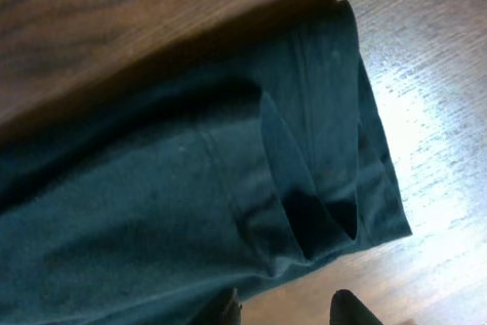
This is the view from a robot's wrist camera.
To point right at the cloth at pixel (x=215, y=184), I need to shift 0.03 m left and 0.01 m up.
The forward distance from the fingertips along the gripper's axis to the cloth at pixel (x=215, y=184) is 0.07 m.
